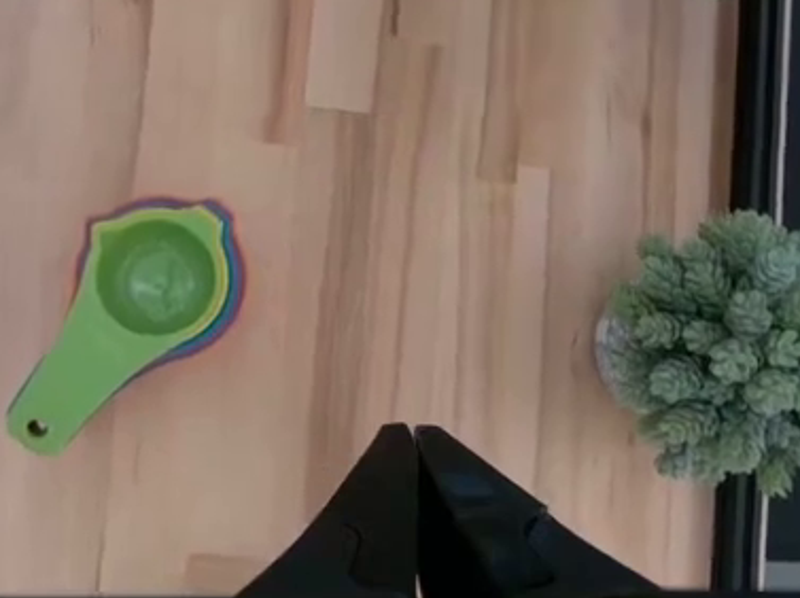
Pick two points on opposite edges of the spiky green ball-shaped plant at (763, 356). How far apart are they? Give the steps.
Actual size ≈ 15.0 cm
Edges: (738, 212), (787, 490)
Size in the image = √((787 − 738)² + (490 − 212)²) = 282 px
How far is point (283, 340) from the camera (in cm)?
40.8
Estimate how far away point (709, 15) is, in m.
0.47
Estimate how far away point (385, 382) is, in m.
0.42
